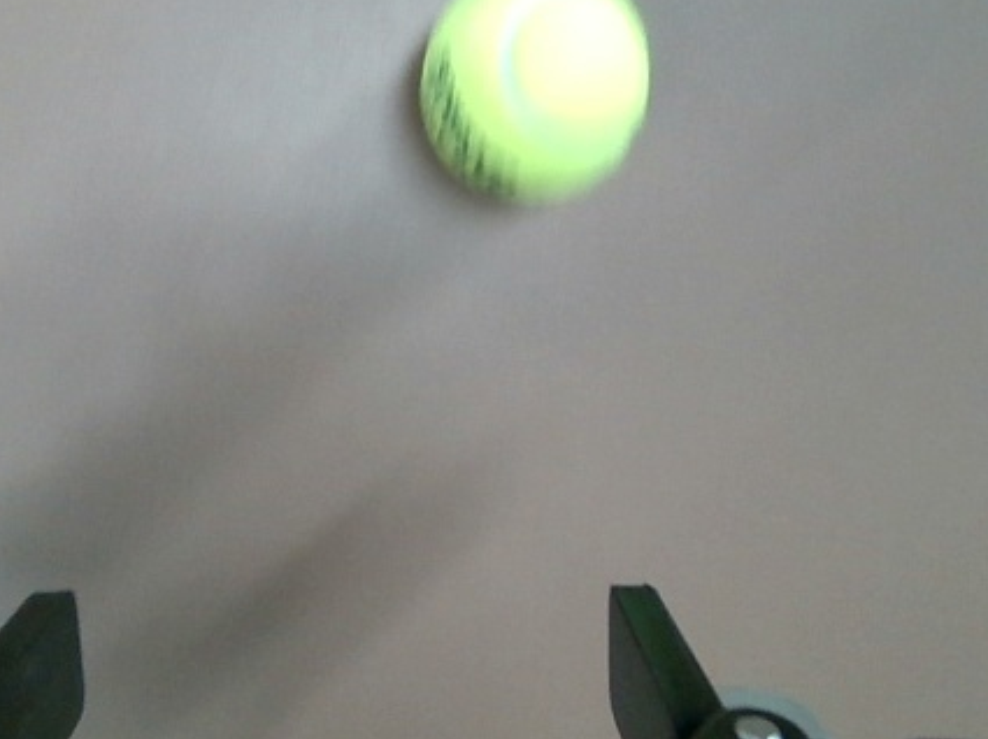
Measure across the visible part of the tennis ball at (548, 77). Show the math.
True size ~ 6.6 cm
Edges: (421, 77), (647, 77)
Apparent size = 647 - 421 = 226 px
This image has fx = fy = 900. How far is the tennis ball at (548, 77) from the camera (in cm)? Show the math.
Distance from the camera = focal length * true size / apparent size = 900 * 6.6 / 226 = 26.3 cm
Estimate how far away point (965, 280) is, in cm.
33.8
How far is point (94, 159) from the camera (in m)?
0.291
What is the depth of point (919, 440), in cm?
34.1
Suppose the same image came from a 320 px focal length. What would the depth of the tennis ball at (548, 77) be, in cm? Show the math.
Distance from the camera = focal length * true size / apparent size = 320 * 6.6 / 226 = 9.3 cm
